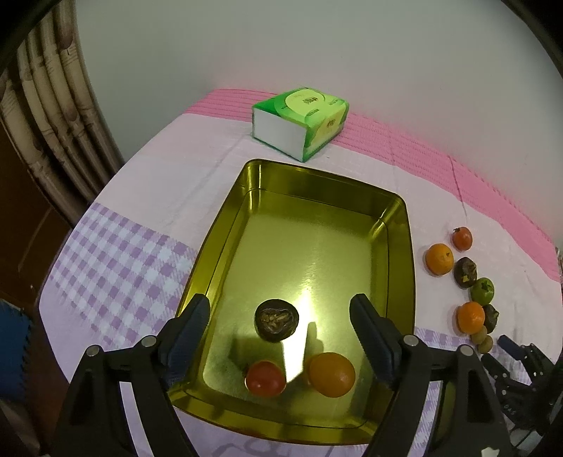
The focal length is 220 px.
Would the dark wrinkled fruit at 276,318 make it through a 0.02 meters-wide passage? no
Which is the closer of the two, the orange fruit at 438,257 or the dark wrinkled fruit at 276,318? dark wrinkled fruit
